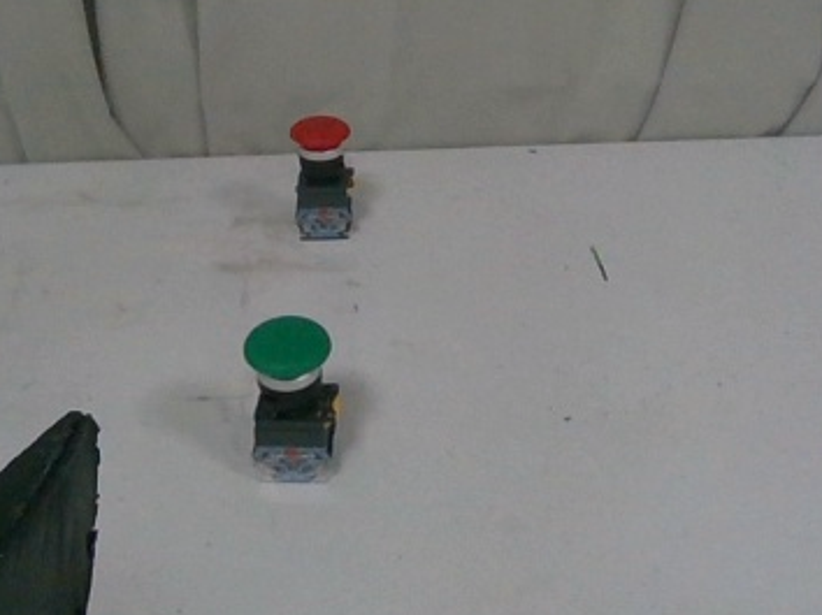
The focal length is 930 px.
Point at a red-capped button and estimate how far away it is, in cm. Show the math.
Location: (314, 133)
Edges: (291, 134), (349, 134)
Span in the image = 349 - 291 = 58 px
Real span ≈ 3.6 cm
Depth = focal length · real span / span in the image = 930 · 3.6 / 58 = 57.7 cm
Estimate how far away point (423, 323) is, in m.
0.53
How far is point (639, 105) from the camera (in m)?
0.69
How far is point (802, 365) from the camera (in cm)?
49.3
